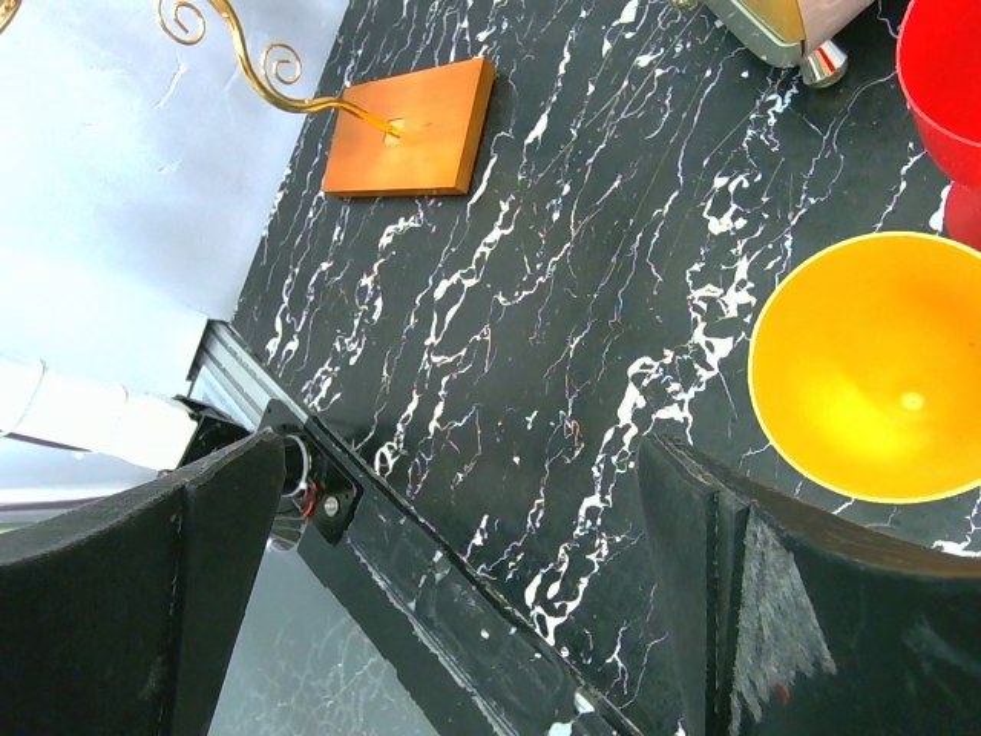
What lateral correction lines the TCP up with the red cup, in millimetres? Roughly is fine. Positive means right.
167
